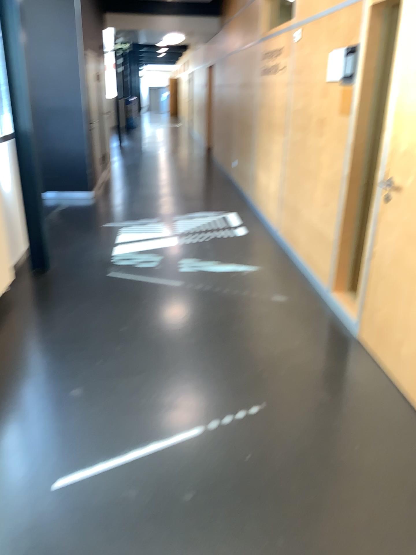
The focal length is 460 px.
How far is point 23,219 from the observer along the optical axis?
3.74 meters

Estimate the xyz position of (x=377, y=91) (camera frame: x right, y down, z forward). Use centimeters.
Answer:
(112, -118, 304)

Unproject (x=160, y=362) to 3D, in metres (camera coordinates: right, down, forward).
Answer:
(-0.28, 0.53, 2.73)

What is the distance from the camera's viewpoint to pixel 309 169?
3951 millimetres

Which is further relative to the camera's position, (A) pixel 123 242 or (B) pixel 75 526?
(A) pixel 123 242

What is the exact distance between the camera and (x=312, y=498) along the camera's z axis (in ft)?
6.08

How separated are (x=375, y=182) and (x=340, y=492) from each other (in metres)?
1.76

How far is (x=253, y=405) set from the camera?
7.78ft

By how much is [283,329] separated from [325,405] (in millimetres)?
783

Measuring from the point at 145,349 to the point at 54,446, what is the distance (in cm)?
89

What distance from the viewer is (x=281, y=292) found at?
3645mm

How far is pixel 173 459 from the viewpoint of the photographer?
2018mm

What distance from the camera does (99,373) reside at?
2.61 meters

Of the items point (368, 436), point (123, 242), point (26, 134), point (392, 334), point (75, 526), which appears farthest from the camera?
point (123, 242)

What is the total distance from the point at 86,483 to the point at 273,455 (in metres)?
0.80

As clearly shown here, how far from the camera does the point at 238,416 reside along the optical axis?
7.52ft

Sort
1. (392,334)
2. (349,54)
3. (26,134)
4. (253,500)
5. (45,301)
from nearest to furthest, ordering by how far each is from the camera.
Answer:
(253,500) < (392,334) < (349,54) < (45,301) < (26,134)

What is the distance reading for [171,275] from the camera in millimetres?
3895

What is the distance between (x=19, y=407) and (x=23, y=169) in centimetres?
206

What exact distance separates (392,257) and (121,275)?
7.11ft

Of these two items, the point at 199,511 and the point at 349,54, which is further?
the point at 349,54

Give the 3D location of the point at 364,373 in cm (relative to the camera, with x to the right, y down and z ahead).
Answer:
(91, 59, 268)

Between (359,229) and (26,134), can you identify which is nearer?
(359,229)
